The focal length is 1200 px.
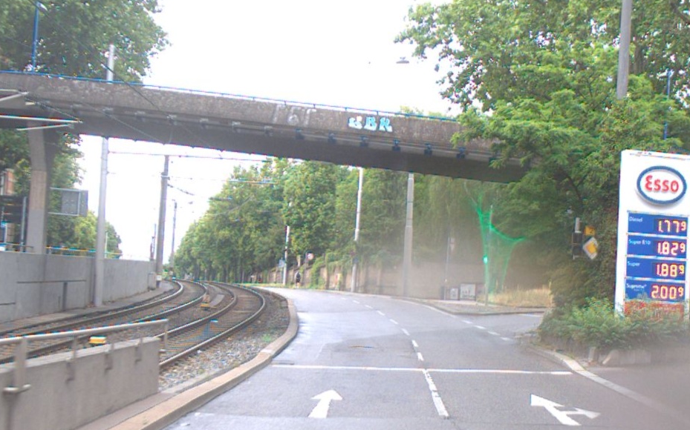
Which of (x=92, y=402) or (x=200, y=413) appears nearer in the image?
(x=92, y=402)

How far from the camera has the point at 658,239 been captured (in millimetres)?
28376

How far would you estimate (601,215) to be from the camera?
29773mm

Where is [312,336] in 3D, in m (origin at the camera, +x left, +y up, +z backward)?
(0.96, -3.46, -35.66)

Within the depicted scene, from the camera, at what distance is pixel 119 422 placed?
1223 centimetres

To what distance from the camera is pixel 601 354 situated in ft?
85.7

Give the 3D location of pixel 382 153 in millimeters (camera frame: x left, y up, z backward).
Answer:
(-1196, 1849, -38031)

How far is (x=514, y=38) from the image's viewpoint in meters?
39.1

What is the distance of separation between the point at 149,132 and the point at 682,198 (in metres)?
18.2

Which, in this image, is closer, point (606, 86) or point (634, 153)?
point (634, 153)

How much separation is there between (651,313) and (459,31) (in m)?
15.5

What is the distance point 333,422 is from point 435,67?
2787cm

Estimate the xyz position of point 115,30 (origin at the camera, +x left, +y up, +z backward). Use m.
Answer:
(10.84, 8.27, -57.38)

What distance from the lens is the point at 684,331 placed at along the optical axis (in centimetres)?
2744

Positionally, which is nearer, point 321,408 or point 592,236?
point 321,408

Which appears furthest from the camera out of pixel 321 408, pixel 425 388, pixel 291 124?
pixel 291 124

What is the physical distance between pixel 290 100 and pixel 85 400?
26822 millimetres

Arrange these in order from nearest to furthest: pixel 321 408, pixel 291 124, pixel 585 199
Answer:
pixel 321 408, pixel 585 199, pixel 291 124

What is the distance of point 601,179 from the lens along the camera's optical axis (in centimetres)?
2947

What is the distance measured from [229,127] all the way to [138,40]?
88.7ft

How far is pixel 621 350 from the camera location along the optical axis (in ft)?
85.6

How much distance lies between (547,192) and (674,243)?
4.54 metres

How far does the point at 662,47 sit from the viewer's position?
40078mm
